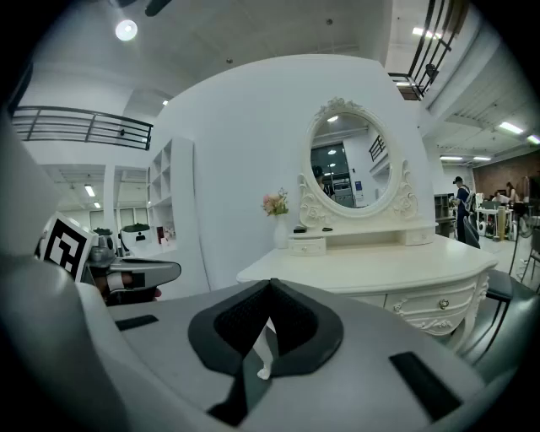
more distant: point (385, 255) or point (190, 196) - point (190, 196)
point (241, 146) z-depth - 90.5 centimetres
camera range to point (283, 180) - 78.7 centimetres
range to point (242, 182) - 92.3 centimetres
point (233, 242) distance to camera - 101.1 centimetres
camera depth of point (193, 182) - 120.0 centimetres
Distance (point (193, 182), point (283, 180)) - 98.7 centimetres
